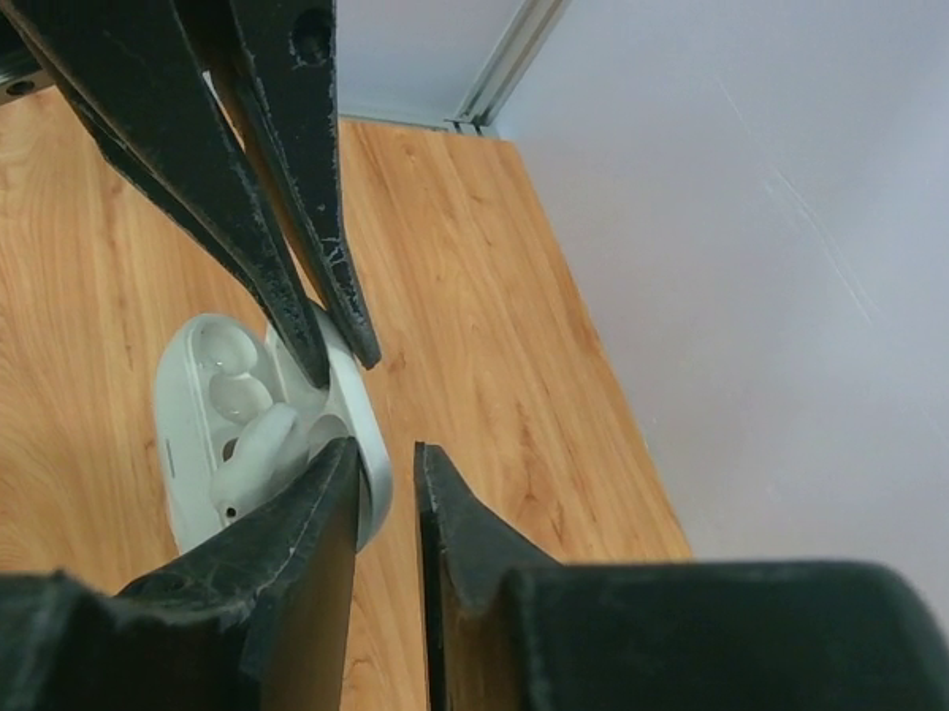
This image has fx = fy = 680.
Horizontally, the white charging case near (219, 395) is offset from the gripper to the left.
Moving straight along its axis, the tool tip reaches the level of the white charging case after 1.3 cm.
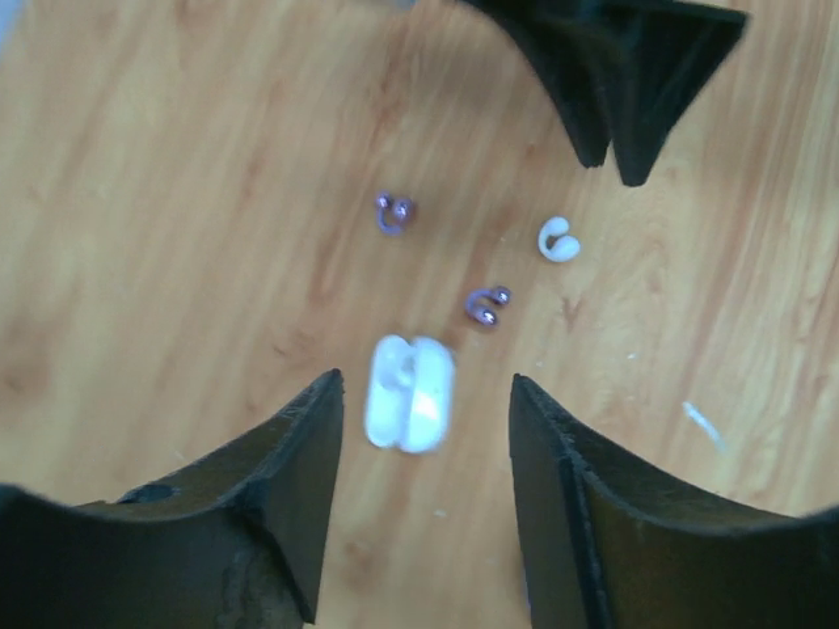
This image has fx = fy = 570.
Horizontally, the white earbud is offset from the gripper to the right.
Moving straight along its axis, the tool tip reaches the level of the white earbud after 17.3 cm.
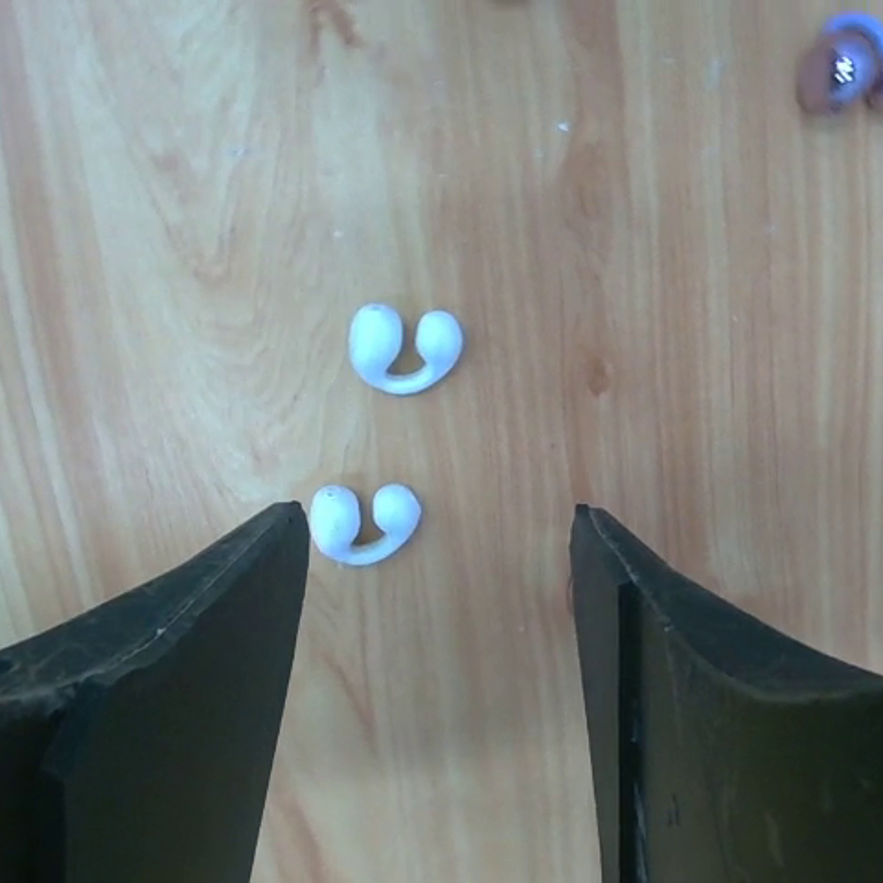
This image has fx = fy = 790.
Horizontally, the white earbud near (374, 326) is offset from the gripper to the left.
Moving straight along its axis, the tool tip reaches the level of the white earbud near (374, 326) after 6.0 cm.
